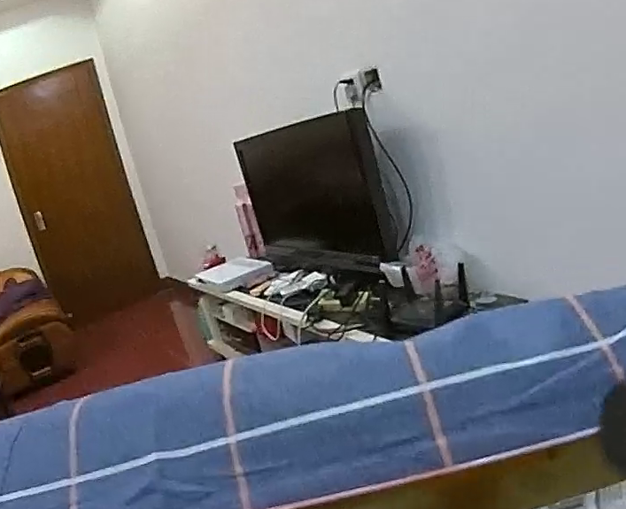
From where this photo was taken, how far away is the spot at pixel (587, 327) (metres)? Approximately 0.237 m.
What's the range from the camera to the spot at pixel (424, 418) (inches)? Maybe 8.8 in.
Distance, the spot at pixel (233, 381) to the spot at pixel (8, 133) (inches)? I get 170.5 in.
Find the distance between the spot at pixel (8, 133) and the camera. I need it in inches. It's roughly 147.2 in from the lens.
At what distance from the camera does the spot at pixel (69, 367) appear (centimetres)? Approximately 304.0 cm.
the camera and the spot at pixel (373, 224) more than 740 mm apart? Yes
